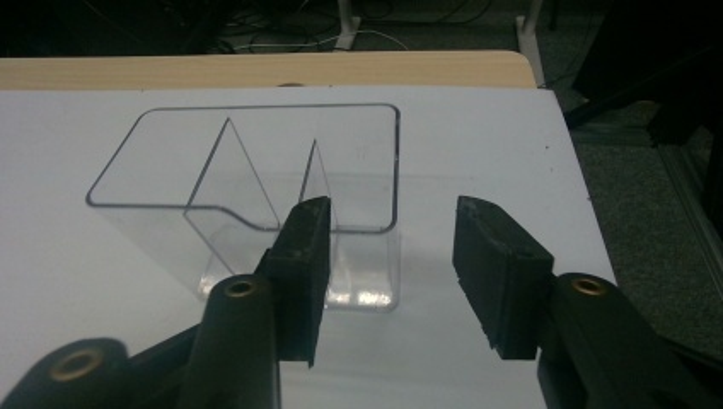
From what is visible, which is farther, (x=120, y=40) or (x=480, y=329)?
(x=120, y=40)

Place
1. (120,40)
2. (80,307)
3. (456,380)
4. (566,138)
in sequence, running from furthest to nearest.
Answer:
1. (120,40)
2. (566,138)
3. (80,307)
4. (456,380)

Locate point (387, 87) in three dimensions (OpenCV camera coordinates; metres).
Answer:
(0.026, -0.110, 0.350)

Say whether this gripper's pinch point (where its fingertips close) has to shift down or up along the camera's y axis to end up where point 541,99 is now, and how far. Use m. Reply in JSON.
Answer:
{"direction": "up", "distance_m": 0.096}

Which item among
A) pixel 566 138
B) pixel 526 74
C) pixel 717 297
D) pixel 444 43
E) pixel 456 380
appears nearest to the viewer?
pixel 456 380

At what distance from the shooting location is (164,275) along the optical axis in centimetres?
24.8

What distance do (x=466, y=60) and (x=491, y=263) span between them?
1.227ft

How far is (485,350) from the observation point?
19.7 centimetres

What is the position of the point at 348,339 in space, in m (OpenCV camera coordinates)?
(-0.007, 0.077, 0.209)

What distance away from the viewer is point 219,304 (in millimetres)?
64

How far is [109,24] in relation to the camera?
1119 mm

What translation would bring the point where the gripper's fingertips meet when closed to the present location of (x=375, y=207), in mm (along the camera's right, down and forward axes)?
(2, -4, 145)

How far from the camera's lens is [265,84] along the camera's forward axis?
1.353 ft

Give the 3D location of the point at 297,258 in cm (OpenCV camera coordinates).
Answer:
(-1.3, 1.1, 7.4)

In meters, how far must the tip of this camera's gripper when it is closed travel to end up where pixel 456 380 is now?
0.121

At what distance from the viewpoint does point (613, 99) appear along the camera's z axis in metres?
1.097

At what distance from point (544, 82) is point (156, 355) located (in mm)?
1523

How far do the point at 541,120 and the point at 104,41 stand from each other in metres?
1.314

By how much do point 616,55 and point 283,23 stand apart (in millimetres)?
1339

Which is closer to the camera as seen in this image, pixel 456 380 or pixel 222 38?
pixel 456 380

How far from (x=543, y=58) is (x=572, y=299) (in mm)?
1616

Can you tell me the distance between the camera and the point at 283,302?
0.074 metres

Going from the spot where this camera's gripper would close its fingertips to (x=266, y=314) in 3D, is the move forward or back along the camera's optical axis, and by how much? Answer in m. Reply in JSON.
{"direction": "back", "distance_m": 0.051}

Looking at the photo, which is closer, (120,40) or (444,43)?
(120,40)

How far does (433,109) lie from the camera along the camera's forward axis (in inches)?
12.75

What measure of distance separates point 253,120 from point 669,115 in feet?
4.322

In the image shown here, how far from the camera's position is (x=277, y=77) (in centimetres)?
41.8
